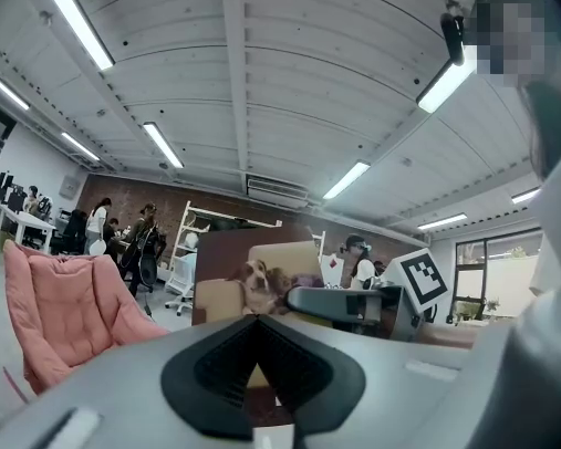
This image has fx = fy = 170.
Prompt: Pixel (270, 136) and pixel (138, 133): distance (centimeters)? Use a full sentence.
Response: As the crow flies, pixel (270, 136) to pixel (138, 133) is 258.4 cm.

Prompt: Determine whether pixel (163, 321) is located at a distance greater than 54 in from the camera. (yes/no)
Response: yes

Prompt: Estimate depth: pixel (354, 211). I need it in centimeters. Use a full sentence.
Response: Along the camera's viewing axis, pixel (354, 211) is 455.1 cm out.

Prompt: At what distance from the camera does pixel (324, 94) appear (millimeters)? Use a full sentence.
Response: In this image, the depth of pixel (324, 94) is roughly 1715 mm.

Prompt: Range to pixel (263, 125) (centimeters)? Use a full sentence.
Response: The range from the camera to pixel (263, 125) is 234.4 cm.

